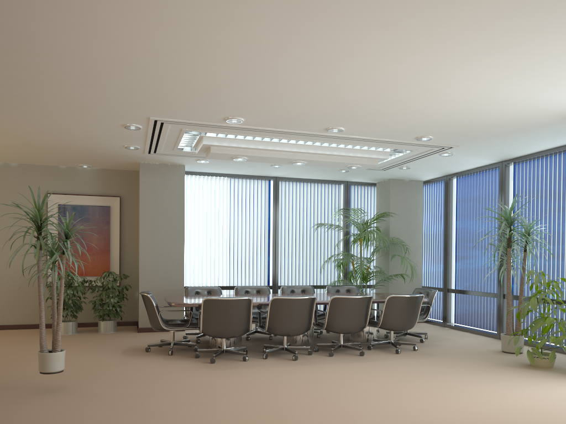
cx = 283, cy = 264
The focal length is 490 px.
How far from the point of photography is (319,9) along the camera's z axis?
10.8ft

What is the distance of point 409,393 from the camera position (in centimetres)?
493

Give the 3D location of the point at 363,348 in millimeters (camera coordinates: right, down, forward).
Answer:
(1222, 1283, 7408)

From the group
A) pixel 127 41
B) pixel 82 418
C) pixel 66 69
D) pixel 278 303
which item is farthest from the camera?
pixel 278 303

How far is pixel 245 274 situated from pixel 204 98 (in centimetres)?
531

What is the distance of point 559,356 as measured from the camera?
691 centimetres

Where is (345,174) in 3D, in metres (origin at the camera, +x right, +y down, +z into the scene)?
(1.26, -1.79, 9.77)

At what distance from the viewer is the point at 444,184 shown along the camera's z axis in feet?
33.0

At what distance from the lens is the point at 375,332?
7.85m

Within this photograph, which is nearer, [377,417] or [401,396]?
[377,417]

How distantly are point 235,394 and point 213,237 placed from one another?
542 centimetres

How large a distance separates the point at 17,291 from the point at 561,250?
9220 mm

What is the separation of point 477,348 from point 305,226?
4.42 metres

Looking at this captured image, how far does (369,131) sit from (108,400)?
14.8 feet

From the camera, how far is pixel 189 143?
7272 mm

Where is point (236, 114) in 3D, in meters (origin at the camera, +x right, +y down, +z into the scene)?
(-0.54, -1.76, 5.73)

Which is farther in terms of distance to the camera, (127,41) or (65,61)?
(65,61)

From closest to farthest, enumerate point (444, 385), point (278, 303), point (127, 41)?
1. point (127, 41)
2. point (444, 385)
3. point (278, 303)

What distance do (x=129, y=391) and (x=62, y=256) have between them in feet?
4.93

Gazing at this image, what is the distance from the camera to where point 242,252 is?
10.0 meters

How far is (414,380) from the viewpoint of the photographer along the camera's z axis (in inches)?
216

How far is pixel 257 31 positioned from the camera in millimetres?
3616
